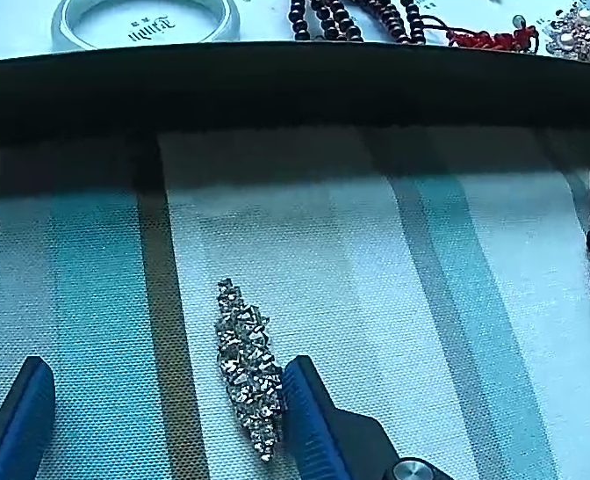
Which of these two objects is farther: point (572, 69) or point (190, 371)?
point (572, 69)

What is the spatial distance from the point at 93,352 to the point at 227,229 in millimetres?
50

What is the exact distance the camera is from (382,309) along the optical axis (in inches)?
5.71

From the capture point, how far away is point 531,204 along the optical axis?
0.177m

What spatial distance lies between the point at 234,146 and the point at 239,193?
0.70 inches

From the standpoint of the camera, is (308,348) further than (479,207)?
No

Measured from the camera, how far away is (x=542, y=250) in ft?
0.549

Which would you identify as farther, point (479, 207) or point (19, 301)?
point (479, 207)

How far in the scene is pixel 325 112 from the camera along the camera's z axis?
170 mm

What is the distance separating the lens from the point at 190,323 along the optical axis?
5.21 inches

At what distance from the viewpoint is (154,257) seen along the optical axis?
0.457ft

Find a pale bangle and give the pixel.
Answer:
(147, 16)

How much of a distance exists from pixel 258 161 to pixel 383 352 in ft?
0.221

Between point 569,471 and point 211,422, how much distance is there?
103mm

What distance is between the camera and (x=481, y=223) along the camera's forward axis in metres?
0.167

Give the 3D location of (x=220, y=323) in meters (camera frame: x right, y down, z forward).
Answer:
(-0.018, 0.021, 0.131)

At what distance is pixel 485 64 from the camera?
162mm

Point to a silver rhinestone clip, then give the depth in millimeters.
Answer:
(249, 366), 125 millimeters

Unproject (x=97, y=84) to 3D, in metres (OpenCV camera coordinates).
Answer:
(-0.053, -0.043, 0.137)

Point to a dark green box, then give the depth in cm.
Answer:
[301, 81], 15.4 cm
